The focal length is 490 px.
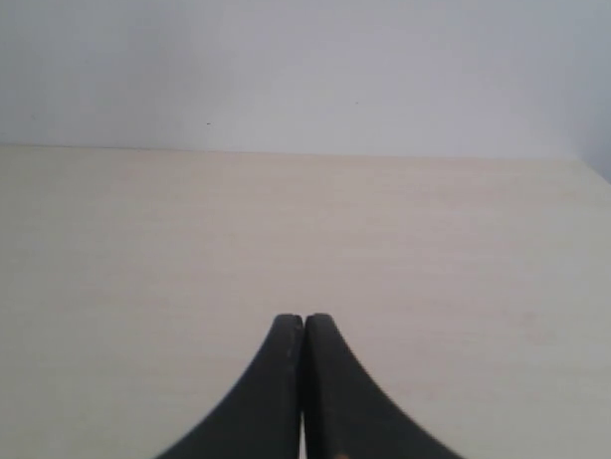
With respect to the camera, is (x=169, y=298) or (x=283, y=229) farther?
(x=283, y=229)

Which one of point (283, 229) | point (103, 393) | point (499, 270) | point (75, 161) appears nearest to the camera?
point (103, 393)

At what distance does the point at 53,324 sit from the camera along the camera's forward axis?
39.5cm

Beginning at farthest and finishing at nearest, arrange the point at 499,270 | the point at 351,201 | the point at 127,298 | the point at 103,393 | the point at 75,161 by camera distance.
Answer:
the point at 75,161, the point at 351,201, the point at 499,270, the point at 127,298, the point at 103,393

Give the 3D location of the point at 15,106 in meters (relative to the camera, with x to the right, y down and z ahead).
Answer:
(-0.403, -0.172, 0.680)

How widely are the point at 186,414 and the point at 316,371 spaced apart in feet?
0.881

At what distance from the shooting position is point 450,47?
63.3cm

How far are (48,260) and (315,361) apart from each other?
447 mm

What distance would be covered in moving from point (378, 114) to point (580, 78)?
0.268 meters

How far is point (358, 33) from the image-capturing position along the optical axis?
2.047ft

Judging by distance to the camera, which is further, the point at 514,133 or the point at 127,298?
the point at 514,133

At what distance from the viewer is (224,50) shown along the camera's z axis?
2.089ft

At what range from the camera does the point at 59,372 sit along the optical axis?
354 mm

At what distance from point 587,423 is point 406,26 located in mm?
484

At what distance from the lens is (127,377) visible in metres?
0.352

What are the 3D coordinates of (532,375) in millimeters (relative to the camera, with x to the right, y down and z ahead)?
(166, 107, 367)

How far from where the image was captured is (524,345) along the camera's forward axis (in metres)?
0.393

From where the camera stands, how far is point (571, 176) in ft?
2.229

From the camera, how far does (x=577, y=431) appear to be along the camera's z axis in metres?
0.328

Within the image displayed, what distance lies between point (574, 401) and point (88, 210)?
49.5cm

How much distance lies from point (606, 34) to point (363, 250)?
0.437 m

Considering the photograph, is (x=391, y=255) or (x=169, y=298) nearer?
(x=169, y=298)

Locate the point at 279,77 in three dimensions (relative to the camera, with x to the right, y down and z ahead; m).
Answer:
(-0.036, -0.205, 0.655)
